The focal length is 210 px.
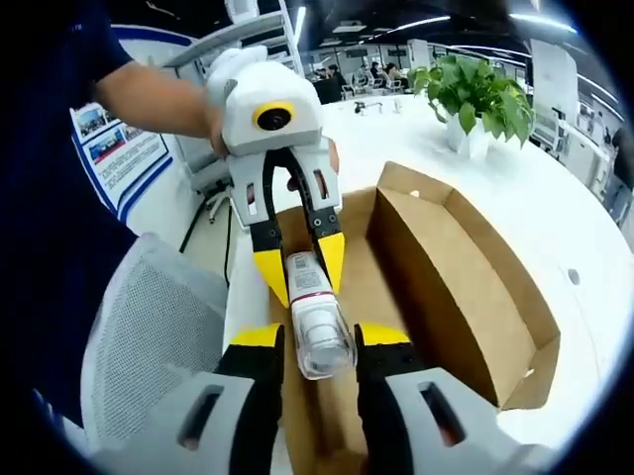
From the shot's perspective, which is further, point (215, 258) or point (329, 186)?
point (215, 258)

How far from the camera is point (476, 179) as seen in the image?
0.380m

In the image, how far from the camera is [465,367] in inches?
4.60

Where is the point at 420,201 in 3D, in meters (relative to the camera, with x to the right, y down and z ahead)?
(0.157, -0.050, 0.288)

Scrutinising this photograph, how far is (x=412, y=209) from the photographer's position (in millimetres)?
253

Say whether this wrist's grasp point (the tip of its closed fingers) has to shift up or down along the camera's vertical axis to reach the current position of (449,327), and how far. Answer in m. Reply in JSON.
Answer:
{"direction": "down", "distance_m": 0.029}

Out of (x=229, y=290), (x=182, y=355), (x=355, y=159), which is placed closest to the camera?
(x=182, y=355)

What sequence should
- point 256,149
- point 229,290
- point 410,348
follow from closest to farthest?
point 410,348 < point 256,149 < point 229,290

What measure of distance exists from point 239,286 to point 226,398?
292 mm

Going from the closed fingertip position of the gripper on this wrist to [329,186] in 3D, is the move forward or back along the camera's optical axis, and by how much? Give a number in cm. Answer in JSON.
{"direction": "forward", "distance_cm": 3.7}

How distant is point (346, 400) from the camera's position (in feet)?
0.552

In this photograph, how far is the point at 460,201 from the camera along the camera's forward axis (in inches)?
11.22

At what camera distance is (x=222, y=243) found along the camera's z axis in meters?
1.672

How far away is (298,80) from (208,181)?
2.115 m

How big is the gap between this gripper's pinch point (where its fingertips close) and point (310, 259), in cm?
5.6

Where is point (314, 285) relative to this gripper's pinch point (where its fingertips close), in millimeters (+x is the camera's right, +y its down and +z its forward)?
(-13, -23, 0)

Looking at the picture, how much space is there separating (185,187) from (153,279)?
208.0cm

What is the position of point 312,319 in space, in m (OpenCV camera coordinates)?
(-0.003, 0.044, 0.101)

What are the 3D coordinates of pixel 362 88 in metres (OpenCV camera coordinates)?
(1.206, -3.956, 4.565)

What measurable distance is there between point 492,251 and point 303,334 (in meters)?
0.289

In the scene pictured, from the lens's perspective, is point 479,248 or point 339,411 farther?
point 479,248

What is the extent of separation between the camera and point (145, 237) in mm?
224

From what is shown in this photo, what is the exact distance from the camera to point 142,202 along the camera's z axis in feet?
4.003

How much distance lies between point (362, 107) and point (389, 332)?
1182 millimetres

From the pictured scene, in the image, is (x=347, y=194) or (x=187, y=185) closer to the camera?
(x=347, y=194)

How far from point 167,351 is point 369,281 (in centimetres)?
30.4

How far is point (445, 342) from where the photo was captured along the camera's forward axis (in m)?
0.152
